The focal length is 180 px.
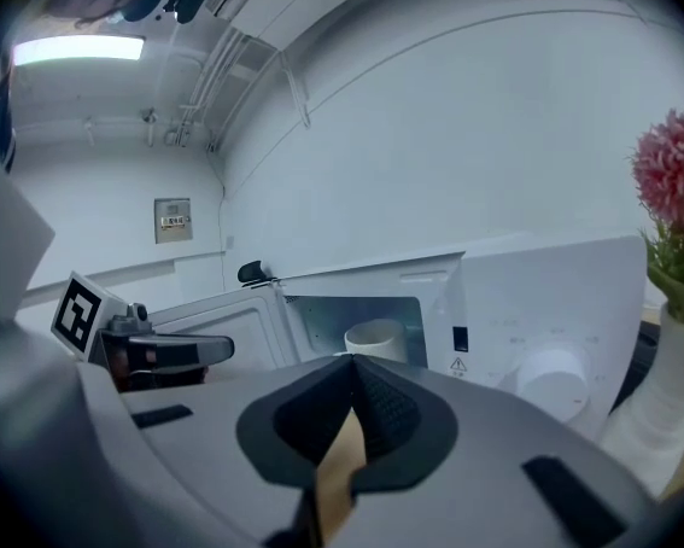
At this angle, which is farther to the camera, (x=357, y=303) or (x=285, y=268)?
(x=285, y=268)

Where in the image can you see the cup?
(376, 339)

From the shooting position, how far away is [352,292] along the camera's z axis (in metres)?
0.205

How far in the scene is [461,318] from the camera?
4.73 inches

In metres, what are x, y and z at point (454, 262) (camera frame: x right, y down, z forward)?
(0.080, -0.008, 0.117)

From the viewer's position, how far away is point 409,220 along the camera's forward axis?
86.7 cm

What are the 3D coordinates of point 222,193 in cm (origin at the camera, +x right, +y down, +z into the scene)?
(-176.9, -115.4, 229.5)

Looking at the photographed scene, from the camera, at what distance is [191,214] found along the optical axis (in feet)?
6.523

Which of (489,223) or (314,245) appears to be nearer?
(489,223)

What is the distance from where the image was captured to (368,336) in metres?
0.319

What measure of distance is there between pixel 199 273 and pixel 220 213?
891 mm

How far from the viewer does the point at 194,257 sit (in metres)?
2.026

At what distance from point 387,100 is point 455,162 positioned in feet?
1.810

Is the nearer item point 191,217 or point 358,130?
point 358,130

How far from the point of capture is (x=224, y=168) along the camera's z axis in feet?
7.097

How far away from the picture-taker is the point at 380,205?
0.947 m

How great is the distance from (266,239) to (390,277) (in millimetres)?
1768

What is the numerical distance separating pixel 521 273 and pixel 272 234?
5.799 ft
